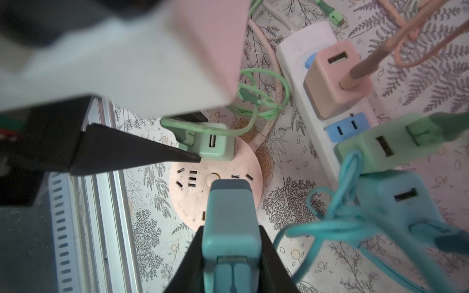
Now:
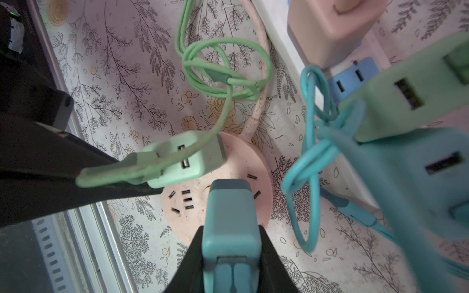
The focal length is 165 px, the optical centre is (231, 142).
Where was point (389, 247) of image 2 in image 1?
[370, 266]
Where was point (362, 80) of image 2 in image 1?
[356, 128]
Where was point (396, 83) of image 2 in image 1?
[376, 138]
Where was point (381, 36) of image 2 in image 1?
[373, 97]
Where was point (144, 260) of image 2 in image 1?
[153, 254]
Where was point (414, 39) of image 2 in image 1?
[397, 104]
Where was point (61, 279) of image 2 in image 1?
[67, 263]
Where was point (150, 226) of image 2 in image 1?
[164, 223]
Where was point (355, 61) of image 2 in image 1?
[351, 114]
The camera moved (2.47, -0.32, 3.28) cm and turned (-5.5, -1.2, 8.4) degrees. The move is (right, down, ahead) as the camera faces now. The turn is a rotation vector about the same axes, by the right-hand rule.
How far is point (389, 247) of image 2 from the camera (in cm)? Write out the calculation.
In image 1: (370, 266)
Lens distortion: small, but non-square pixels can throw off triangulation
Depth ~ 13.3 cm
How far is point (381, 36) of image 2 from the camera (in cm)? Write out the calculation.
In image 1: (373, 97)
Lens distortion: small, but non-square pixels can throw off triangulation
Depth ~ 13.0 cm
